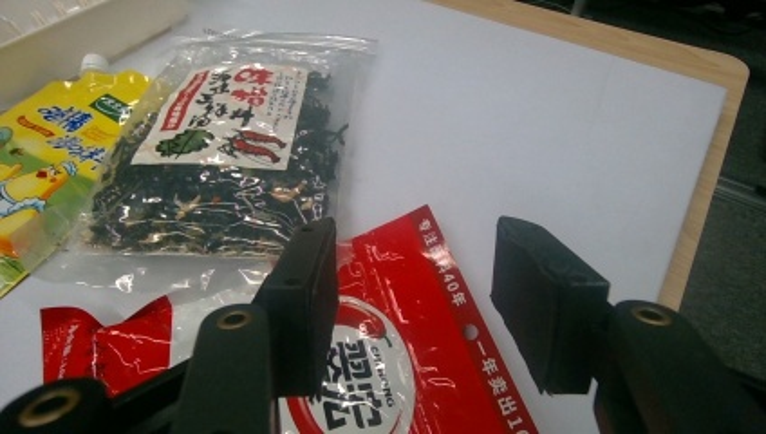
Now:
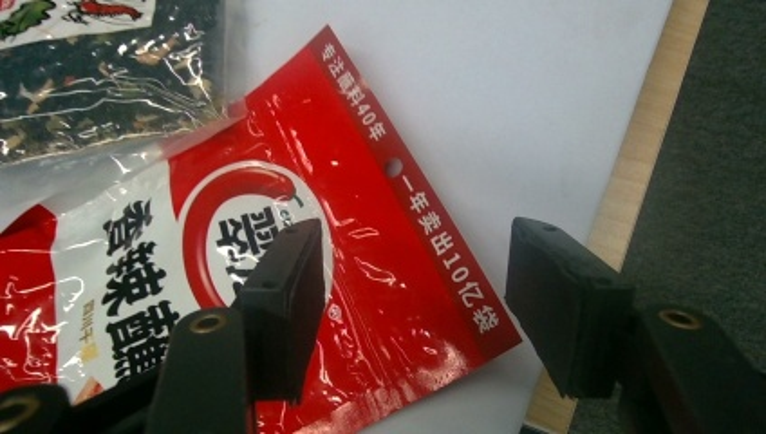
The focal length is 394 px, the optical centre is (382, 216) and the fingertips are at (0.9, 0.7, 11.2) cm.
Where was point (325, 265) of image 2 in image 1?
[406, 403]
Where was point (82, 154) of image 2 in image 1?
[209, 260]
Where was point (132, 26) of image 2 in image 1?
[271, 167]
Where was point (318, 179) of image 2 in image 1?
[406, 326]
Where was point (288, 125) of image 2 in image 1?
[383, 274]
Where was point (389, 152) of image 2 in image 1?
[467, 318]
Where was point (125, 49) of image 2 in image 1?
[264, 185]
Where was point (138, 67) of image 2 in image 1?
[272, 202]
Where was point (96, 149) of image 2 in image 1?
[221, 258]
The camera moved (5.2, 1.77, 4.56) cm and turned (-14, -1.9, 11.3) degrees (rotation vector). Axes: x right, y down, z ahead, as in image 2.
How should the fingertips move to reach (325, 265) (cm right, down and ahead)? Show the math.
Same point in image 1: (406, 403)
Lens distortion: small
Without the rotation = (406, 403) rotated by (14, 1.9, -11.3) degrees = (441, 288)
Disparity in x = 441 - 325 = 116 px
Pixels from centre = 441 - 382 = 59 px
Depth = (focal length * move right - pixels from centre * move ahead) / disparity = (394 * 5.2 - 59 * 4.56) / 116 = (2048.8 - 269.04) / 116 = 1779.76 / 116 = 15.3 cm
Right of the camera = (x - centre x) * depth / focal length = (325 - 382) * 15.3 / 394 = -2.2 cm
Down from the camera = (y - centre y) * depth / focal length = (265 - 216) * 15.3 / 394 = 1.9 cm
Offset = (right, down, depth) - fingertips = (-2.2, 1.9, 15.3) - (0.9, 0.7, 11.2) = (-3.1, 1.2, 4.1) cm
Between the fingers? no
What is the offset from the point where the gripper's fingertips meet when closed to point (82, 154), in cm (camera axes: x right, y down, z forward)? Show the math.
Same point in image 1: (209, 260)
Lens distortion: small
Without the rotation = (209, 260) rotated by (14, 1.9, -11.3) degrees = (228, 195)
Disparity in x = 228 - 82 = 146 px
Pixels from centre = 228 - 382 = -154 px
Depth = (focal length * move right - pixels from centre * move ahead) / disparity = (394 * 5.2 - (-154) * 4.56) / 146 = (2048.8 - (-702.24)) / 146 = 2751.04 / 146 = 18.8 cm
Right of the camera: about -14.5 cm
Down from the camera: about -3.0 cm
Offset = (right, down, depth) - fingertips = (-14.5, -3.0, 18.8) - (0.9, 0.7, 11.2) = (-15.4, -3.7, 7.6) cm
Between the fingers? no
